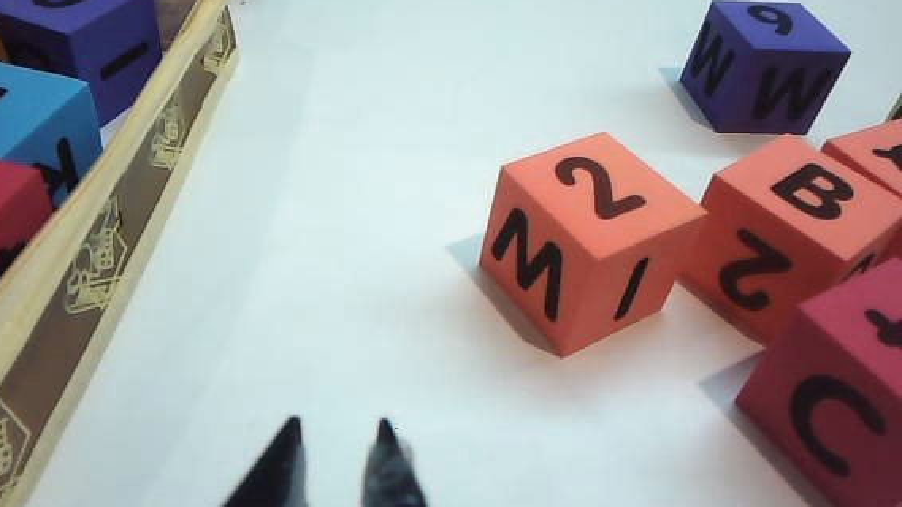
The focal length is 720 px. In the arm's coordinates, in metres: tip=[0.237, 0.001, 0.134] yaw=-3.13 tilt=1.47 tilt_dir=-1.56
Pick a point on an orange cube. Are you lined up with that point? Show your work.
Orange cube: at (585, 240)
Where the gripper would land if lowered straight down: below the picture
Error right in the picture ≈ 0.066 m
Error up in the picture ≈ 0.116 m
Picture right, in the arm's axes = (cos(yaw), sin(yaw)) = (cos(-3.13), sin(-3.13)) = (-1.000, -0.012)
Picture up, in the arm's axes = (-sin(yaw), cos(yaw)) = (0.012, -1.000)
Move = error right * picture right + error up * picture up = 0.066 * (-1.000, -0.012) + 0.116 * (0.012, -1.000) = (-0.065, -0.117) m
New position = tip + move = (0.237, 0.001) + (-0.065, -0.117) = (0.172, -0.116) m
Distance to move = sqrt((-0.065)^2 + (-0.117)^2) = 0.134 m
Lined up (within 0.02 m)? 0.134 >= 0.02, so no
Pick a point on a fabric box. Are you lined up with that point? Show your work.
Fabric box: at (126, 205)
Where the gripper would land if lowered straight down: below the picture
Error right in the picture ≈ -0.089 m
Error up in the picture ≈ 0.144 m
Picture right, in the arm's axes = (cos(yaw), sin(yaw)) = (cos(-3.13), sin(-3.13)) = (-1.000, -0.012)
Picture up, in the arm's axes = (-sin(yaw), cos(yaw)) = (0.012, -1.000)
Move = error right * picture right + error up * picture up = -0.089 * (-1.000, -0.012) + 0.144 * (0.012, -1.000) = (0.091, -0.143) m
New position = tip + move = (0.237, 0.001) + (0.091, -0.143) = (0.328, -0.142) m
Distance to move = sqrt(0.091^2 + (-0.143)^2) = 0.169 m
Lined up (within 0.02 m)? 0.169 >= 0.02, so no
